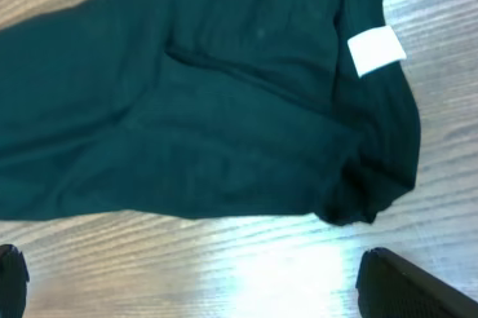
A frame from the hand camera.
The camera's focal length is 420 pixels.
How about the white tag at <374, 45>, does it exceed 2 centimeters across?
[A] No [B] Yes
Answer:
[B] Yes
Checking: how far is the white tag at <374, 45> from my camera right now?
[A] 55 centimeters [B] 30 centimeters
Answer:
[B] 30 centimeters
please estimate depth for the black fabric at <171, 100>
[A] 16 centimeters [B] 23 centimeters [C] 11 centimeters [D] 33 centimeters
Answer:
[D] 33 centimeters
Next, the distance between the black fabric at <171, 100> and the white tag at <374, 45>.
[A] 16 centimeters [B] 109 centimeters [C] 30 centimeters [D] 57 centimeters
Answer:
[A] 16 centimeters
